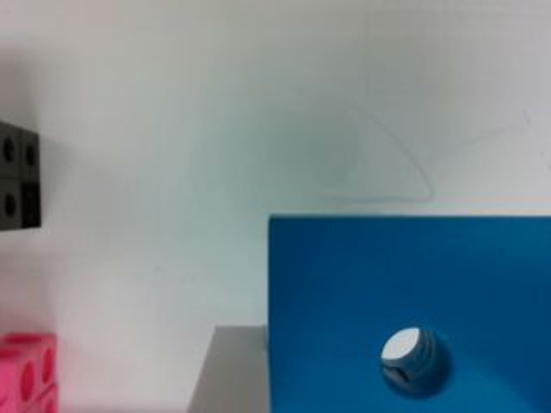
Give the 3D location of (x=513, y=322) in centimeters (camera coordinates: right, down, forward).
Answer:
(4.7, 2.3, 10.5)

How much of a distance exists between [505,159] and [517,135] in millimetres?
11

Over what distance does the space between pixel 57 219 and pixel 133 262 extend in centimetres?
3.5

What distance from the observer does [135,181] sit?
0.217 m

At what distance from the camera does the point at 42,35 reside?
0.213 metres

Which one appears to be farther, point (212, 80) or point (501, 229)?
point (212, 80)

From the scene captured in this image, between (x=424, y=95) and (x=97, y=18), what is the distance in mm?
138

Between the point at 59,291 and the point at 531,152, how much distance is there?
0.205m

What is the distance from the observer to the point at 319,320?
105 millimetres

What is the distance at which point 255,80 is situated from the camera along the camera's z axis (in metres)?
0.219

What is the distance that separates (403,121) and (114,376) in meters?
0.160

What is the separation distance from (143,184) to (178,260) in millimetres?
34

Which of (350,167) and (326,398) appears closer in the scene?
(326,398)

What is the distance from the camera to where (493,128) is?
0.739ft

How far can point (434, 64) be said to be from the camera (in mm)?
223

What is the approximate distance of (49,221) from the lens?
0.215 m

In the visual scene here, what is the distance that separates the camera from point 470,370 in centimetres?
10.6

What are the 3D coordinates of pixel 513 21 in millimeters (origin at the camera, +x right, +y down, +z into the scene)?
(100, -78, 224)

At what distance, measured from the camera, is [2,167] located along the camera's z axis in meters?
0.182

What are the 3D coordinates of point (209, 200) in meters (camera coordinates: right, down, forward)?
(-0.028, -0.002, 0.219)
